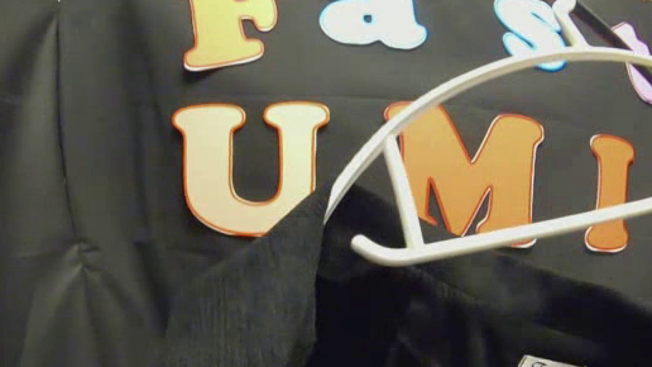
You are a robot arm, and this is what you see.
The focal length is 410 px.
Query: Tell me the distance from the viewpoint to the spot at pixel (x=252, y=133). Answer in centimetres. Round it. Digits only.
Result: 89
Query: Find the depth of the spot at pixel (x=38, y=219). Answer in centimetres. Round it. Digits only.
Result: 74
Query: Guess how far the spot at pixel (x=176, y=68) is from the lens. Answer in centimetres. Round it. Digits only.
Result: 91
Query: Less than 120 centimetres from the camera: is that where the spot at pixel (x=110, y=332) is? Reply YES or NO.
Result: YES
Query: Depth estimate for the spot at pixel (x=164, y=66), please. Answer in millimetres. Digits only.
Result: 914
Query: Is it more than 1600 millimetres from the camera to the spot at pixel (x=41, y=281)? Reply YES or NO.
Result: NO
